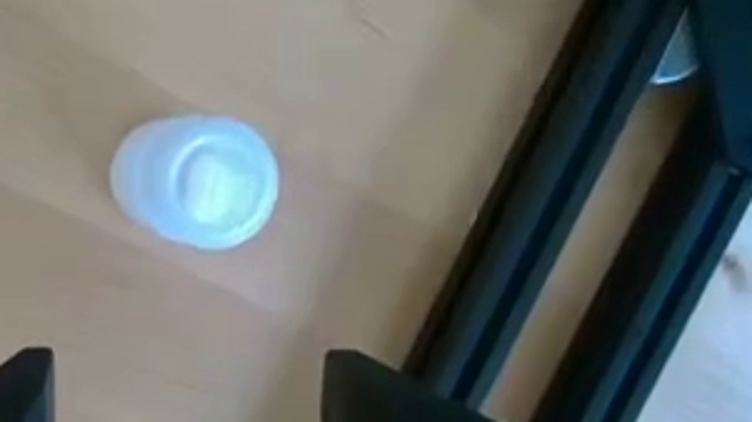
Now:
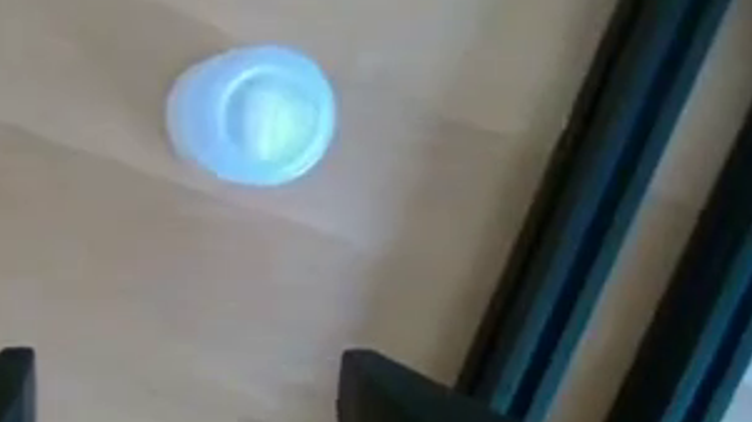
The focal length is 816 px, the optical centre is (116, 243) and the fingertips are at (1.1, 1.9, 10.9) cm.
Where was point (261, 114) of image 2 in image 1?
[209, 179]
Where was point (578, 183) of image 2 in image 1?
[482, 276]
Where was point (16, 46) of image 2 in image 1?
out of view
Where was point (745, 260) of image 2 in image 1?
[621, 360]
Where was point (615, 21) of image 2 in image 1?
[524, 133]
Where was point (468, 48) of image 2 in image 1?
[395, 140]
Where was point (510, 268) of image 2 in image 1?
[417, 349]
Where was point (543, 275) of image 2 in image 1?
[446, 359]
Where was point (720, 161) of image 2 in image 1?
[606, 267]
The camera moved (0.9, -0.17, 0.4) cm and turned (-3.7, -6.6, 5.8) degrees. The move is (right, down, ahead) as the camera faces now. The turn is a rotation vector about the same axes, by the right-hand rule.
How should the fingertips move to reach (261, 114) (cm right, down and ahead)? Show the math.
In image 1: (209, 179)
Lens distortion: small
With the camera's turn undone = (209, 179) rotated by (3.7, 6.6, -5.8) degrees = (297, 110)
Parallax in x = 297 - 261 = 36 px
Pixels from centre = 297 - 116 = 181 px
Depth = (focal length * move right - pixels from centre * move ahead) / parallax = (816 * 0.9 - 181 * 0.4) / 36 = (734.4 - 72.4) / 36 = 662 / 36 = 18.4 cm
Right of the camera = (x - centre x) * depth / focal length = (261 - 116) * 18.4 / 816 = 3.3 cm
Down from the camera = (y - centre y) * depth / focal length = (114 - 243) * 18.4 / 816 = -2.9 cm
From the fingertips = (right, down, depth) - fingertips = (3.3, -2.9, 18.4) - (1.1, 1.9, 10.9) = (2.2, -4.8, 7.5) cm
If I closed now, would that point be between the fingertips? no
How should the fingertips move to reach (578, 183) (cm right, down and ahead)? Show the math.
In image 1: (482, 276)
Lens distortion: small
With the camera's turn undone = (482, 276) rotated by (3.7, 6.6, -5.8) degrees = (601, 179)
Parallax in x = 601 - 578 = 23 px
Pixels from centre = 601 - 116 = 485 px
Depth = (focal length * move right - pixels from centre * move ahead) / parallax = (816 * 0.9 - 485 * 0.4) / 23 = (734.4 - 194) / 23 = 540.4 / 23 = 23.5 cm
Right of the camera ~ 13.5 cm
Down from the camera ~ -1.7 cm
From the fingertips = (right, down, depth) - fingertips = (13.5, -1.7, 23.5) - (1.1, 1.9, 10.9) = (12.4, -3.6, 12.6) cm
If I closed now, would that point be between the fingertips? no
